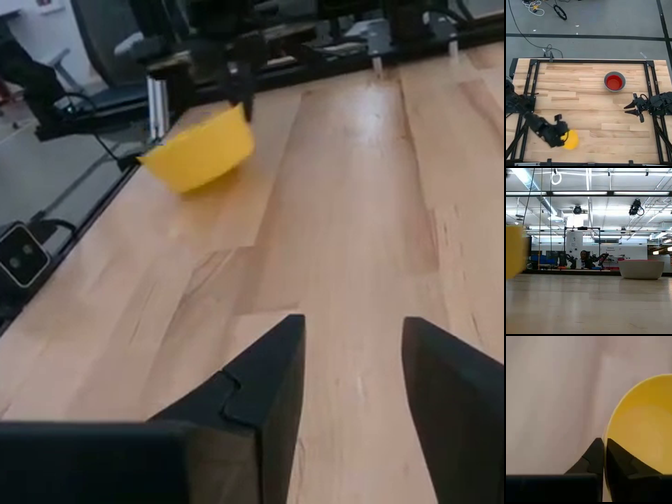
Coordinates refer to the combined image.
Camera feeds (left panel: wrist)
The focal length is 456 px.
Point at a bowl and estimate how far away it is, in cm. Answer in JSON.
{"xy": [200, 148], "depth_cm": 45.5}
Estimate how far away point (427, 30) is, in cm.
66.6
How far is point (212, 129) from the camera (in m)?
0.454
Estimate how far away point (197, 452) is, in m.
0.036
